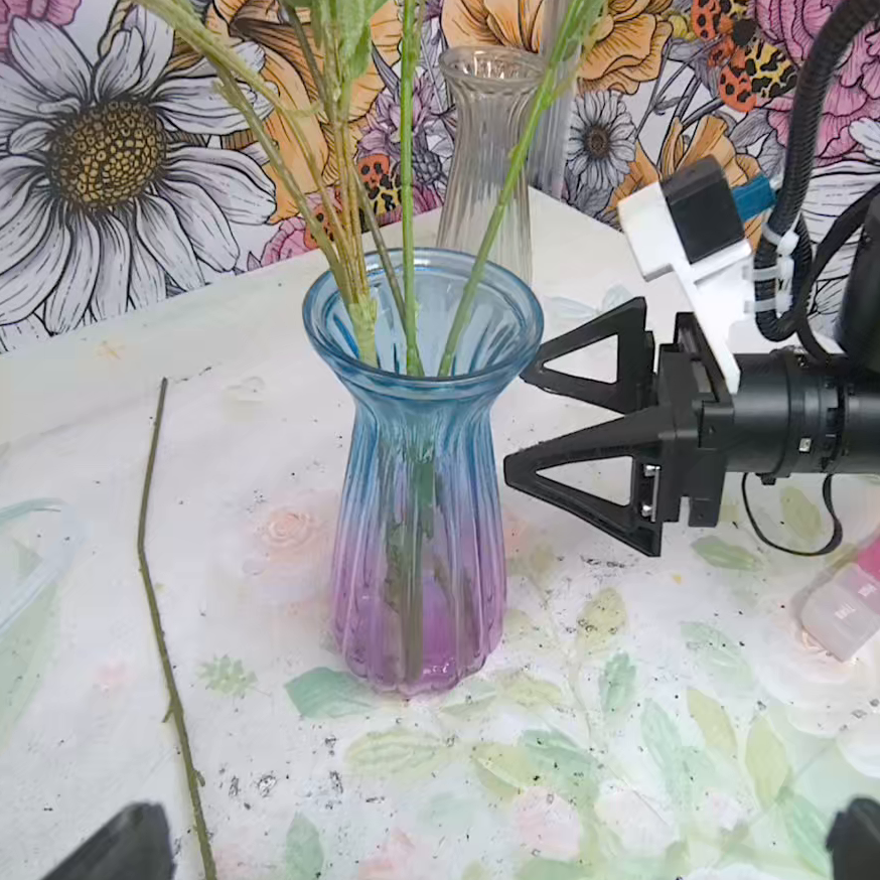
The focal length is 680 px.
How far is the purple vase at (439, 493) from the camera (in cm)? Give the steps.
Real span ≈ 22.3 cm
Endpoints: (416, 250), (457, 681)
Apparent span = √((457 − 416)² + (681 − 250)²) = 433 px
Distance = focal length × real span / apparent span = 680 × 22.3 / 433 = 35.0 cm
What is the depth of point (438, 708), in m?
0.397
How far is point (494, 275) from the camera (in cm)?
31.7
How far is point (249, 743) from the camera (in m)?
0.374
